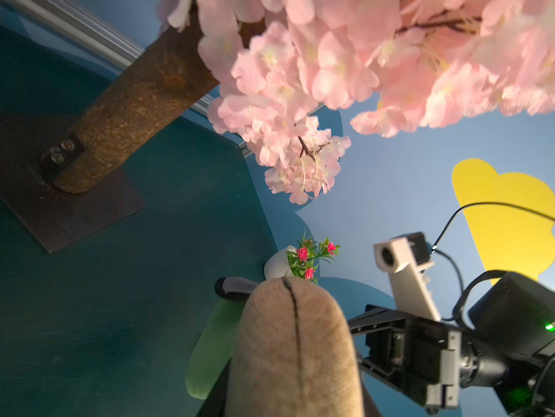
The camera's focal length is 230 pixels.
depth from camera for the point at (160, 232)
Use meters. 0.371 meters
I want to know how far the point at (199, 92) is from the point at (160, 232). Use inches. 9.2 inches
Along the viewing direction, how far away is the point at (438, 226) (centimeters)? 58.6 centimeters
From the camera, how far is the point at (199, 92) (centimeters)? 21.4 centimeters
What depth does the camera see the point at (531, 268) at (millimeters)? 515 millimeters
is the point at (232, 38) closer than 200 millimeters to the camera yes
